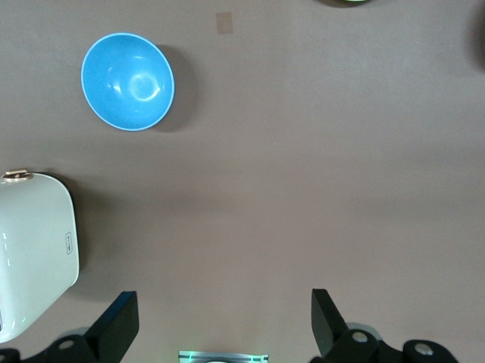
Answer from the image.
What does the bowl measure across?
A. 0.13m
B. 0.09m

A. 0.13m

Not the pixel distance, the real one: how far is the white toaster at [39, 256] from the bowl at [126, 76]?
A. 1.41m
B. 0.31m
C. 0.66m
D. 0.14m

B. 0.31m

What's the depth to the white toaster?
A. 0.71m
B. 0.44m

B. 0.44m

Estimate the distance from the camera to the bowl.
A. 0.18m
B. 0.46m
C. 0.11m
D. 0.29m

B. 0.46m

